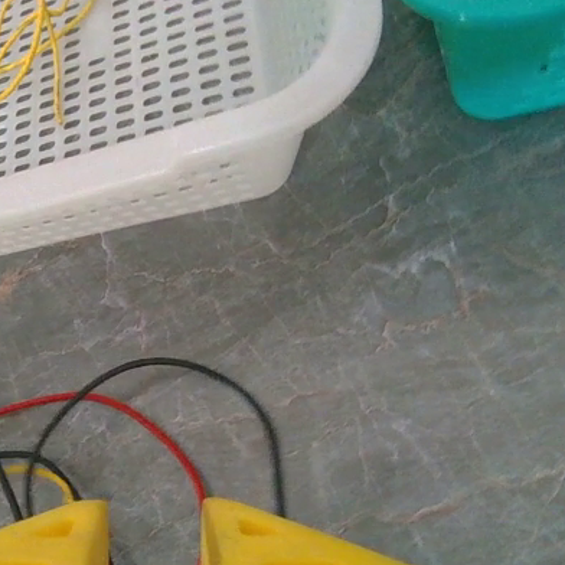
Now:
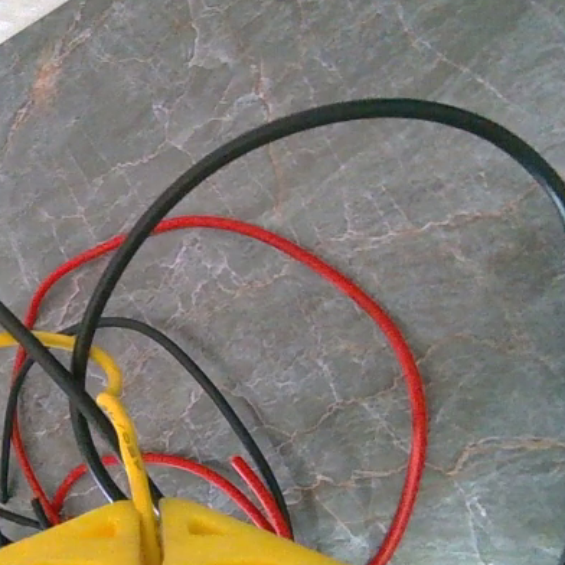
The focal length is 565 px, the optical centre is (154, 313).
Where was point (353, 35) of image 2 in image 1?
[193, 309]
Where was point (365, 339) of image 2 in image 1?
[181, 483]
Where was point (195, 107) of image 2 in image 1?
[100, 327]
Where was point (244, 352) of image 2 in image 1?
[107, 486]
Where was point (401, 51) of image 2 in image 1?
[215, 323]
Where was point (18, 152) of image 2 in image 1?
out of view
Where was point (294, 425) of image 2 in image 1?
[133, 538]
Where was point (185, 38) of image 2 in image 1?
[100, 286]
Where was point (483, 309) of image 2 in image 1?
[244, 470]
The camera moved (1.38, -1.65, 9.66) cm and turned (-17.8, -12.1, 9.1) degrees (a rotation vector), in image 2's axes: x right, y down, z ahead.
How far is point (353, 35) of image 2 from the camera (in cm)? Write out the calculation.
Match in image 1: (193, 309)
Lens distortion: small
With the camera's turn undone = (193, 309) rotated by (17.8, 12.1, -9.1) degrees = (307, 106)
Parallax in y = 106 - 35 = 71 px
Pixels from centre = 106 - 313 = -207 px
Depth = (focal length · move down - pixels from centre · move ahead) / parallax = (565 · (-1.65) - (-207) · 9.66) / 71 = (-932.25 - (-1999.62)) / 71 = 1067.37 / 71 = 15.0 cm
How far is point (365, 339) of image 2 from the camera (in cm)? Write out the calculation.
Match in image 1: (181, 483)
Lens distortion: small
With the camera's turn undone = (181, 483) rotated by (17.8, 12.1, -9.1) degrees = (313, 290)
Parallax in x = 313 - 365 = -52 px
Pixels from centre = 313 - 154 = 159 px
Depth = (focal length · move right - pixels from centre · move ahead) / parallax = (565 · 1.38 - 159 · 9.66) / (-52) = (779.7 - 1535.94) / (-52) = -756.24 / (-52) = 14.5 cm
